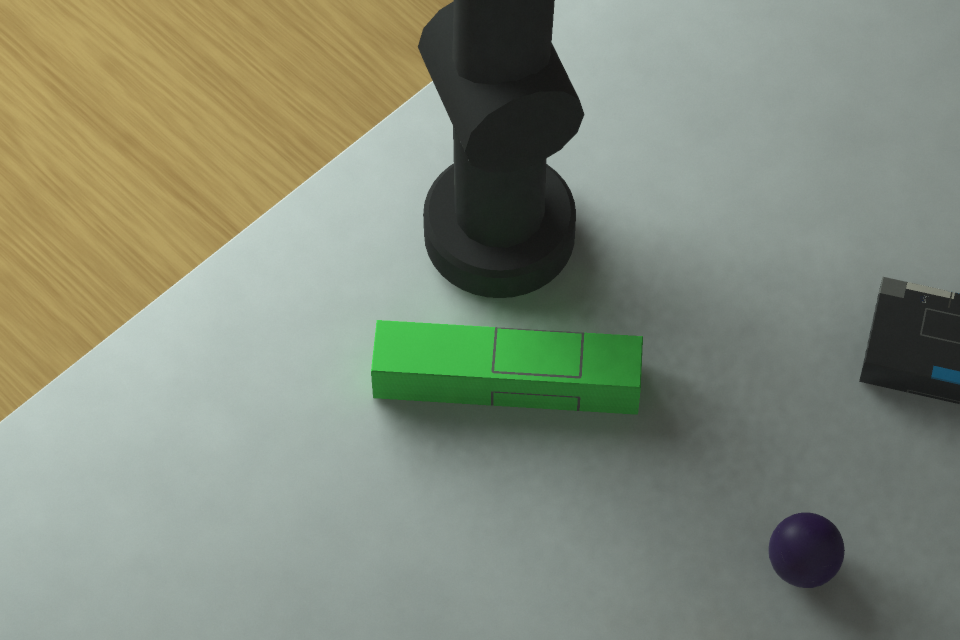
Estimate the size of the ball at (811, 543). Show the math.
True size ~ 4.9 cm
Opposite edges: (779, 576), (832, 523)
Apparent size = sqrt((832 - 779)**2 + (576 - 523)**2) = 75 px
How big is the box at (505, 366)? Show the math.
True size ~ 18.4 cm
Opposite edges: (372, 359), (640, 375)
Apparent size = sqrt((640 - 372)**2 + (375 - 359)**2) = 268 px
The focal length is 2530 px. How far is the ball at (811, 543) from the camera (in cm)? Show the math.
Depth = focal length * true size / apparent size = 2530 * 4.9 / 75 = 165.3 cm
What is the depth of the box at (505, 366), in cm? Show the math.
Depth = focal length * true size / apparent size = 2530 * 18.4 / 268 = 173.7 cm
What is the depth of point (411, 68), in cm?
268.4
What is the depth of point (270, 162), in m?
2.623
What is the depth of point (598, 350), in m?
1.750
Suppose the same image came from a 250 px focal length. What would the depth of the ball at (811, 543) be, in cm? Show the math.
Depth = focal length * true size / apparent size = 250 * 4.9 / 75 = 16.3 cm
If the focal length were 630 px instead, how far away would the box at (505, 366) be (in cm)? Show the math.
Depth = focal length * true size / apparent size = 630 * 18.4 / 268 = 43.3 cm
